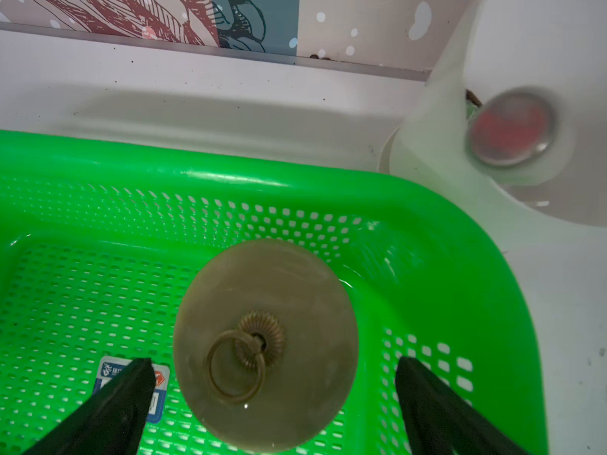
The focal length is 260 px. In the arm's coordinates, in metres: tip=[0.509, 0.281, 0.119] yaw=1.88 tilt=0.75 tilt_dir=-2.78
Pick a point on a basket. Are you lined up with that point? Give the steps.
Basket: at (62, 234)
Spot straight below the gripper: (273, 368)
Gap right in the image ≈ -0.185 m
Gap up in the image ≈ 0.076 m
Image right, in the arm's axes = (cos(yaw), sin(yaw)) = (cos(1.88), sin(1.88)) = (-0.304, 0.953)
Image up, in the arm's axes = (-sin(yaw), cos(yaw)) = (-0.953, -0.304)
Move = gap right · image right + gap up · image up = -0.185 · (-0.304, 0.953) + 0.076 · (-0.953, -0.304) = (-0.016, -0.199) m
Target = tip + move = (0.509, 0.281) + (-0.016, -0.199) = (0.493, 0.082) m
Length of the move = √((-0.016)² + (-0.199)²) = 0.200 m
Lined up (within 0.02 m)? 0.200 ≥ 0.02, so no
